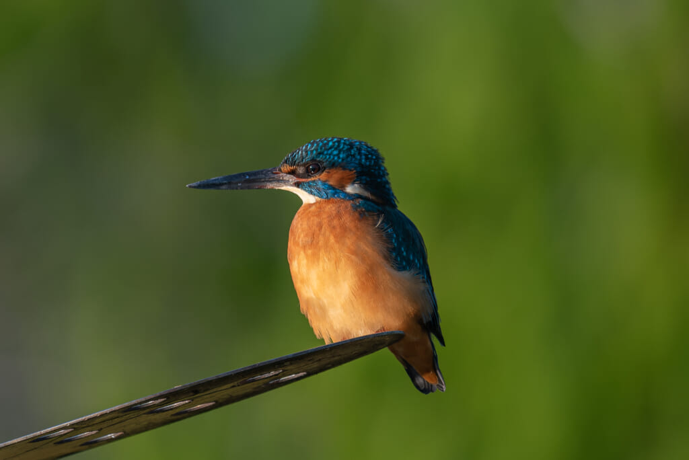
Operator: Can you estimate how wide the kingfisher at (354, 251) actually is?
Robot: approximately 5.1 centimeters
